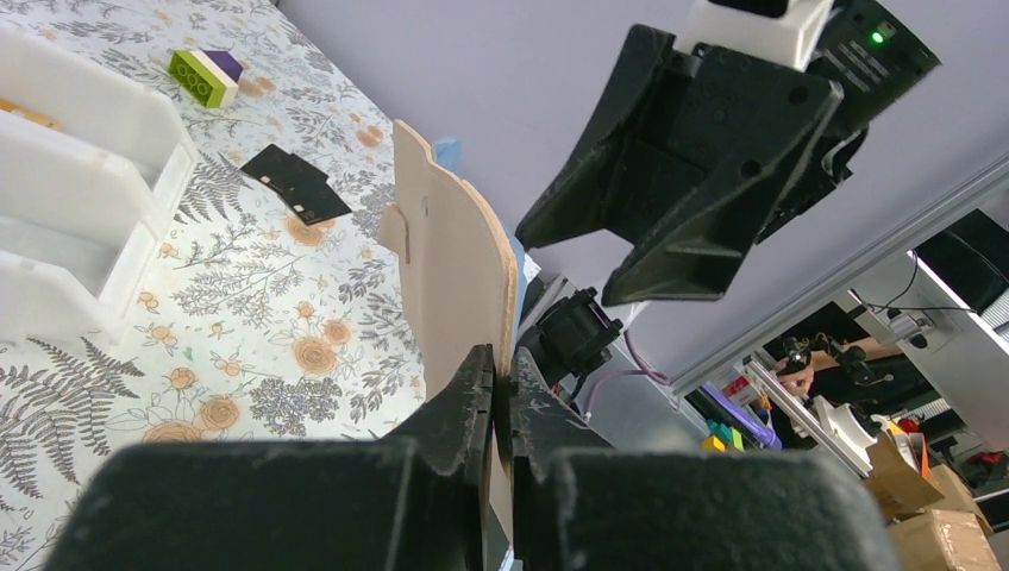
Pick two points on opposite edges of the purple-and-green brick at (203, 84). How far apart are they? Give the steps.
Actual size: about 6.7 cm
Edges: (202, 105), (206, 52)
Size in the image = sqrt((206 - 202)^2 + (105 - 52)^2) = 53 px
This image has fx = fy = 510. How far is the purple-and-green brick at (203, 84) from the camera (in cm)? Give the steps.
Depth = focal length * actual size / size in the image = 510 * 6.7 / 53 = 64.5 cm
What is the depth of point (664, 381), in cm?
90.8
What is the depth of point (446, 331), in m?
0.18
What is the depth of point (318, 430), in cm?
44.1
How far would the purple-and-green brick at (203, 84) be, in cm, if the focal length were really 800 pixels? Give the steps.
Depth = focal length * actual size / size in the image = 800 * 6.7 / 53 = 101.1 cm
